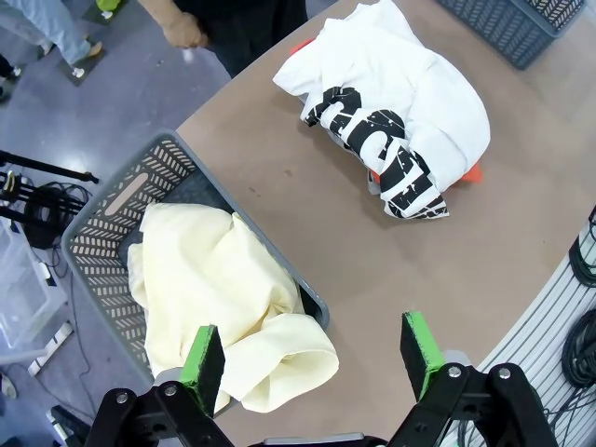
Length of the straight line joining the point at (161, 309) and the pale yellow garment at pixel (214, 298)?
87 millimeters
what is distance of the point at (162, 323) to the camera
391 millimeters
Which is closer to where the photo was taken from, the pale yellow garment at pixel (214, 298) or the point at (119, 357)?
the pale yellow garment at pixel (214, 298)
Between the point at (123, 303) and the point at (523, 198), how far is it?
618 millimeters
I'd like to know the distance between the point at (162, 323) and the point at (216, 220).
149 millimeters
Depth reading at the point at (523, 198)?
448 millimeters
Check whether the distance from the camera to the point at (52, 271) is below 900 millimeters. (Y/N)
N
